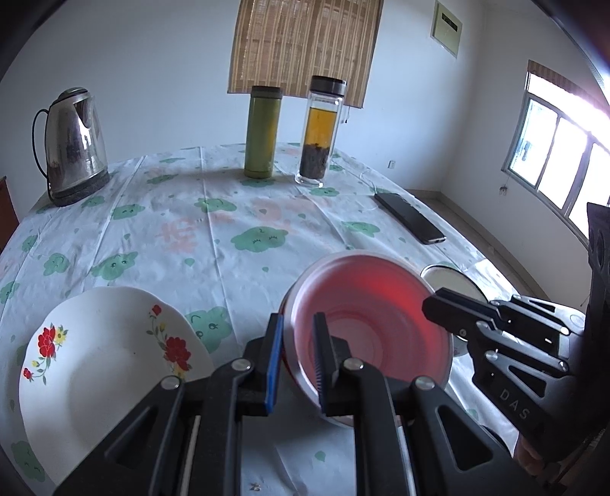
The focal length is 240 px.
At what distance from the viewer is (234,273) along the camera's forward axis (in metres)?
0.240

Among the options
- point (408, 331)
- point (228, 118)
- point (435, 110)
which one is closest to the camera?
point (408, 331)

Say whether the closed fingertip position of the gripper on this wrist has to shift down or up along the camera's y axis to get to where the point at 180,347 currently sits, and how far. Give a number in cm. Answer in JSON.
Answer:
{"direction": "down", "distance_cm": 2.3}

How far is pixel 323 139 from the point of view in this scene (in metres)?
0.388

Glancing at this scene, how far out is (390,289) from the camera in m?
0.165

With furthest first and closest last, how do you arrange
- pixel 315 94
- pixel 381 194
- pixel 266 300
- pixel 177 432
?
pixel 381 194, pixel 315 94, pixel 266 300, pixel 177 432

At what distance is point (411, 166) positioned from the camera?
2375 mm

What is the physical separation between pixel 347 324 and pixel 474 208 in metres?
3.336

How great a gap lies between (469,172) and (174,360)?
3507 mm

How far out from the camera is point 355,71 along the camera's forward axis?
1453 millimetres

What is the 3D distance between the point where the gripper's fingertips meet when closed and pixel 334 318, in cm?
5.3

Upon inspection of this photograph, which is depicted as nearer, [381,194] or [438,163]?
[381,194]

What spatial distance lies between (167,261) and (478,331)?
28.6cm

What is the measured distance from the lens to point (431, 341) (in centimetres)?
14.2

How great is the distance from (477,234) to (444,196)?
0.765 meters

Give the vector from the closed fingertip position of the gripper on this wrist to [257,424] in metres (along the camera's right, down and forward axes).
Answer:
(-0.029, 0.081, 0.003)

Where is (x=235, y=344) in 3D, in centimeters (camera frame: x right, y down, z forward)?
(-5.2, 7.0, 18.1)

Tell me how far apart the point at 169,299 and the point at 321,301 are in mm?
147

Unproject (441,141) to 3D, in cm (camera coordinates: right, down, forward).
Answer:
(181.3, -150.4, 225.5)

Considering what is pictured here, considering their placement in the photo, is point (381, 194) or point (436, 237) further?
point (381, 194)

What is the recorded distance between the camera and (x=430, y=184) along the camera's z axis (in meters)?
2.689

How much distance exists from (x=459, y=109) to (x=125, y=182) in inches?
134.27

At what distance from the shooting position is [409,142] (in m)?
2.138

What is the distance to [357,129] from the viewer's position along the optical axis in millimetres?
1862

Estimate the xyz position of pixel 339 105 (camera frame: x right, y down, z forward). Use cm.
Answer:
(7.5, -28.1, 35.1)

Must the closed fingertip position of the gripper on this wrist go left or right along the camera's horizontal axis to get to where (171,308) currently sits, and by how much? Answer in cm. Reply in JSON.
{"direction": "left", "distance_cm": 9.0}

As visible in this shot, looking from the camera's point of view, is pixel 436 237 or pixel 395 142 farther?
pixel 395 142
